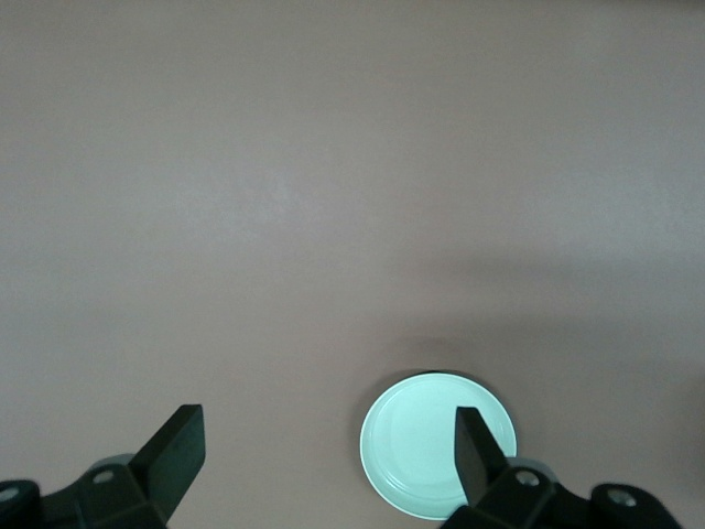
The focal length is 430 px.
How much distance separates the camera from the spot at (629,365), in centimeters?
Around 53.1 centimeters
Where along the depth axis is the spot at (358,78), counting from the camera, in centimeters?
Around 51.9 centimeters
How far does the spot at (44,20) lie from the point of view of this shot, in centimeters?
Around 52.9 centimeters
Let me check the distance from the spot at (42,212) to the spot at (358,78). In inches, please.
Around 17.2 inches
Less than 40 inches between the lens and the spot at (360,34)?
Yes
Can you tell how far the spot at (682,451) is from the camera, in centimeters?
Around 53.9 centimeters
